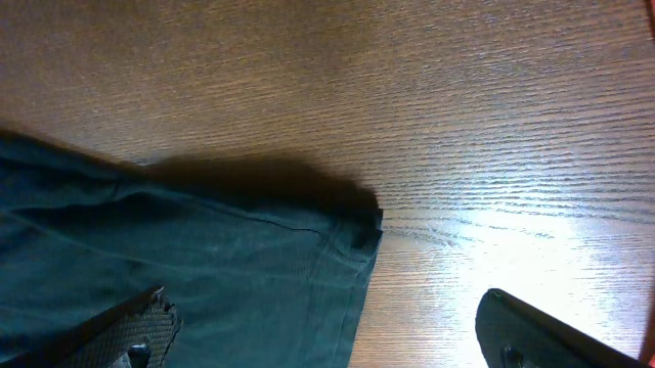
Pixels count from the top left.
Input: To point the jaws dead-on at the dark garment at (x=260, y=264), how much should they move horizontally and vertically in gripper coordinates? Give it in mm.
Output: left by 40 mm; down by 59 mm
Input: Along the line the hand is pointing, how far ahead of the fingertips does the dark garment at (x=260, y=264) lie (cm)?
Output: 9.2 cm
